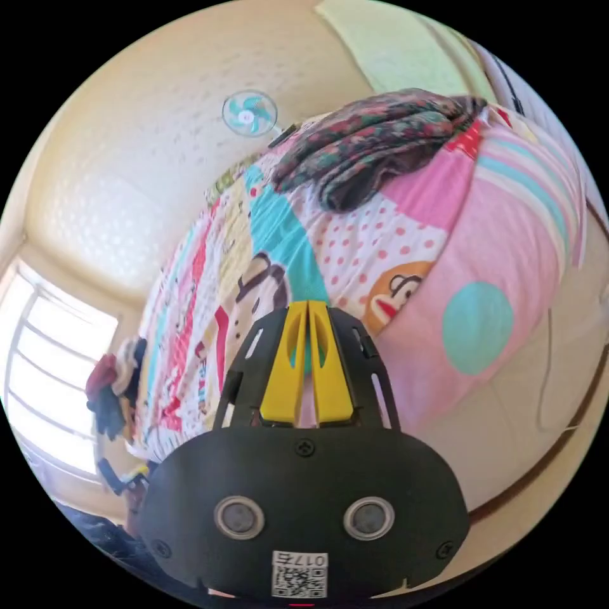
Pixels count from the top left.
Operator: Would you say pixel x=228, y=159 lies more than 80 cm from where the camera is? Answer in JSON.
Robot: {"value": true}
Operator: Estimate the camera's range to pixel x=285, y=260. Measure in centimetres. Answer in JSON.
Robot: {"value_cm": 31}
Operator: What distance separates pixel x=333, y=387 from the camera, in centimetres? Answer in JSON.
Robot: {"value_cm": 7}
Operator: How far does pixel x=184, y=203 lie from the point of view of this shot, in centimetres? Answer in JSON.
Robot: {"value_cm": 131}
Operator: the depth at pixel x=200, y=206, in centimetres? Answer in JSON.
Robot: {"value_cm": 140}
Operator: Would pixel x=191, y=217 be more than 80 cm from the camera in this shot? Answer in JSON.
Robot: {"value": true}
